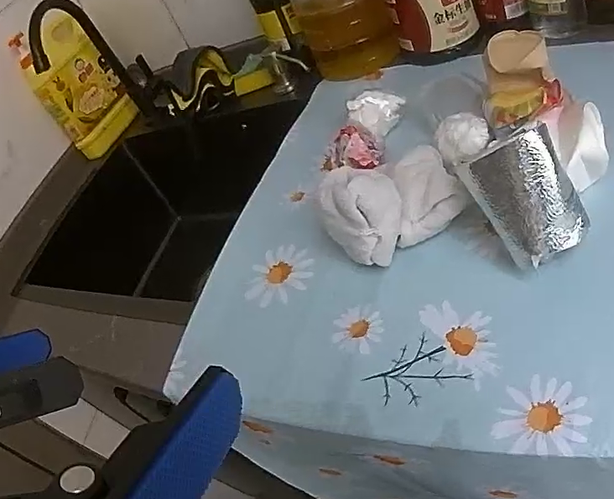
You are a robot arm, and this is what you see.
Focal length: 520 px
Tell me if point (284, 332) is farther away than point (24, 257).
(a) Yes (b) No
b
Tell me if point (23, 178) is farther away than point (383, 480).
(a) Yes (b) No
a
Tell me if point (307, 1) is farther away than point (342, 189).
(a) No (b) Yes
b
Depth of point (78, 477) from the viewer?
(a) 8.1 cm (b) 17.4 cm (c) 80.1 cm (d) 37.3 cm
a
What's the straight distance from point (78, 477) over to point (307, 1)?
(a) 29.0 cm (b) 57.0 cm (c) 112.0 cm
b
